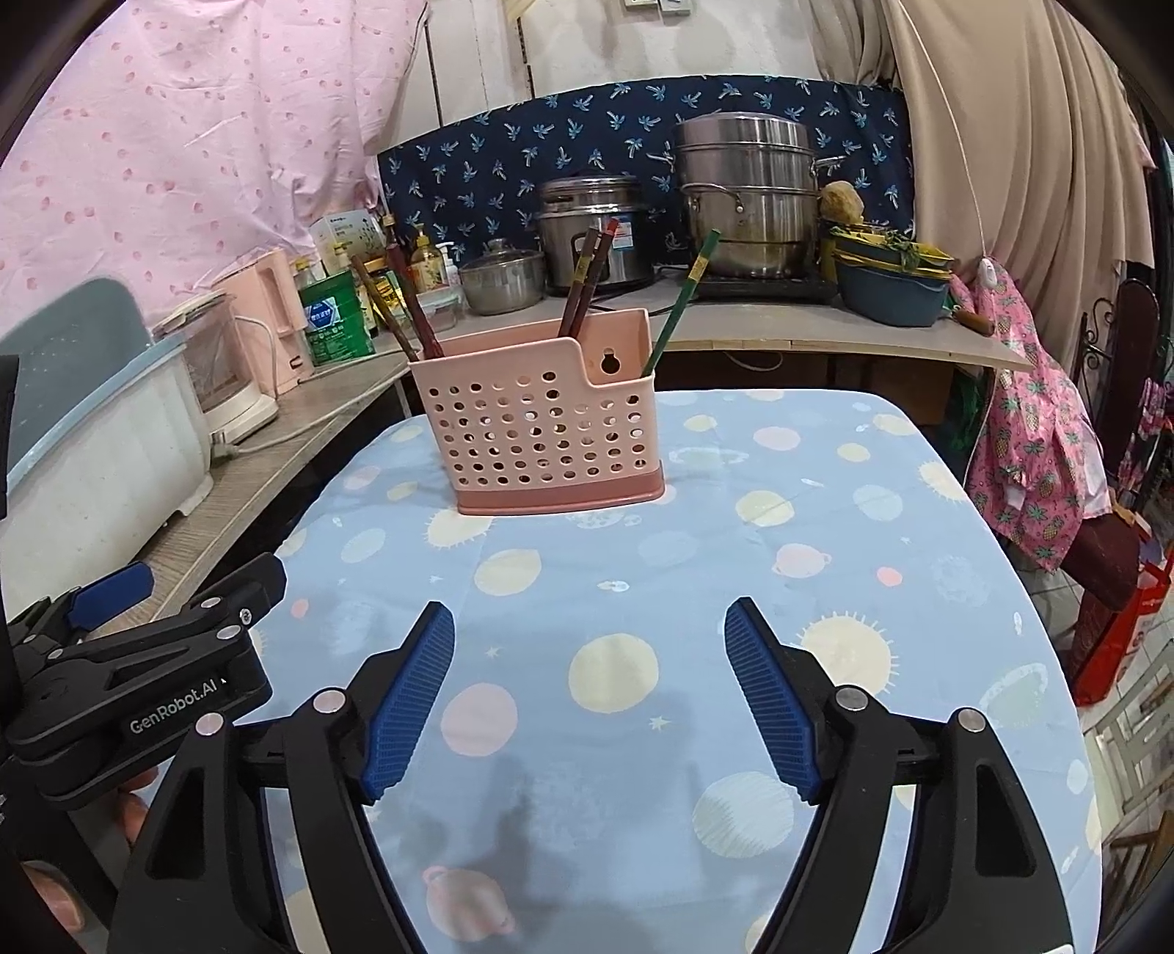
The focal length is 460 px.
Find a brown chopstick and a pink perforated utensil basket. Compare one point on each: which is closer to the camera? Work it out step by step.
Brown chopstick: at (373, 296), depth ≈ 29.9 cm
Pink perforated utensil basket: at (540, 422), depth ≈ 34.1 cm
Compare the depths: 29.9 < 34.1
Answer: brown chopstick
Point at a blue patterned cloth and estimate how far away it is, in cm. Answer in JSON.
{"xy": [467, 180], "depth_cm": 99.5}
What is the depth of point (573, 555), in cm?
33.6
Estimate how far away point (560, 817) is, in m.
0.184
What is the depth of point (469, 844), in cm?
17.3
